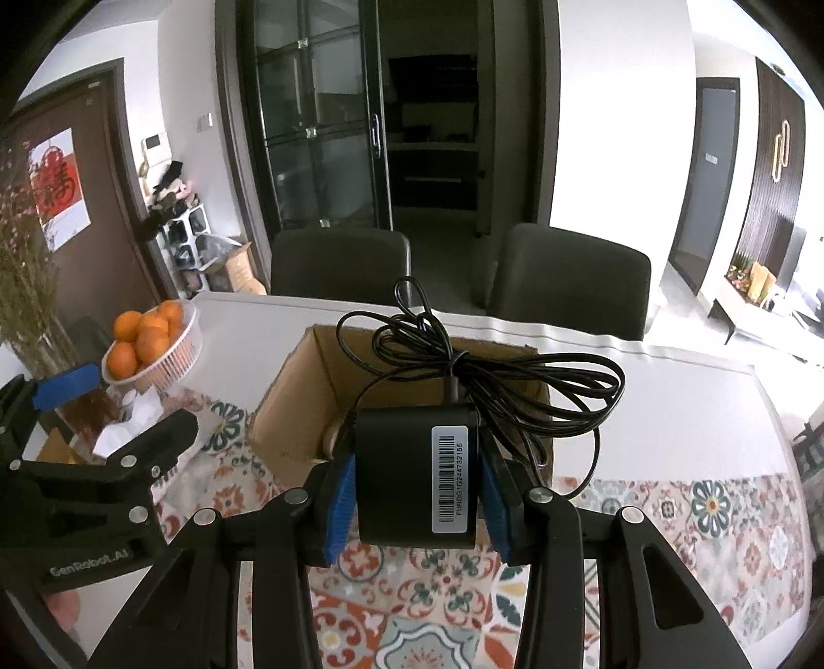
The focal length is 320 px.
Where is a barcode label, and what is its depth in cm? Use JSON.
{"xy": [451, 479], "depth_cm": 10.0}
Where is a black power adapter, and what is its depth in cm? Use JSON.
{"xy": [415, 474], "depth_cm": 10.2}
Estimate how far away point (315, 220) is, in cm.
155.8
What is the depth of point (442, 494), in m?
0.099
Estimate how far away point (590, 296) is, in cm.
64.4
